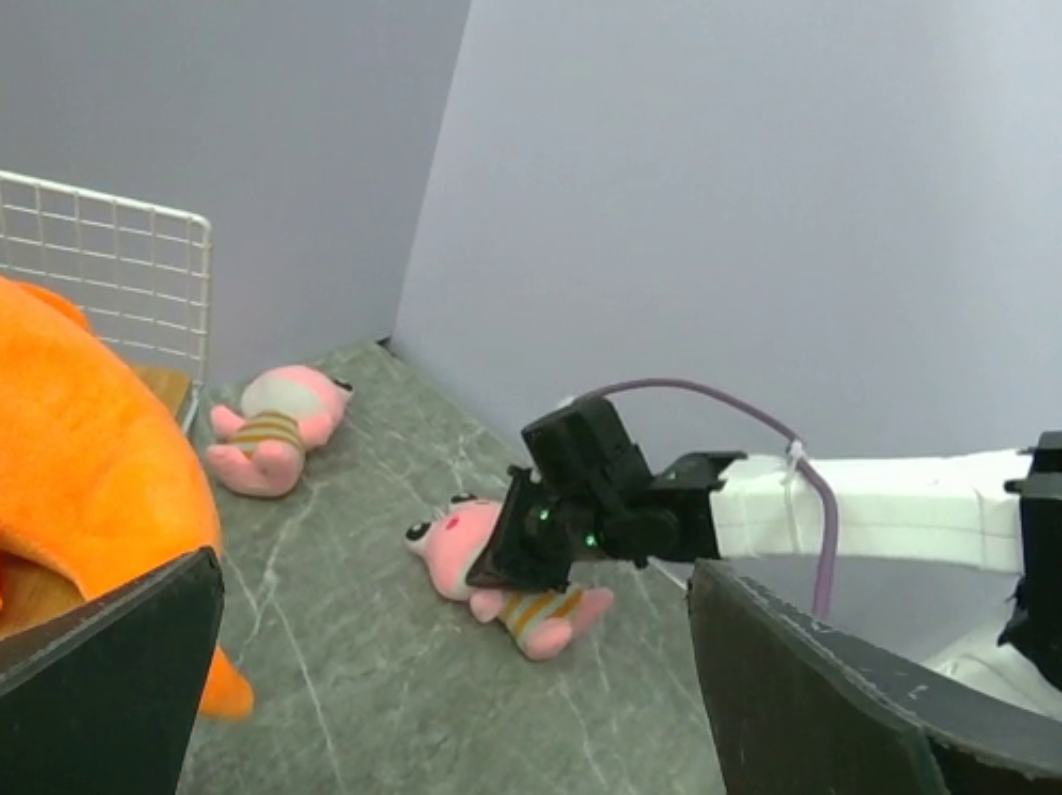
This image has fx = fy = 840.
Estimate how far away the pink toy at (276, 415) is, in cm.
91.6
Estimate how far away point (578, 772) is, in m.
0.730
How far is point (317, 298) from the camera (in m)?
1.028
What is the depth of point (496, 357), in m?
1.073
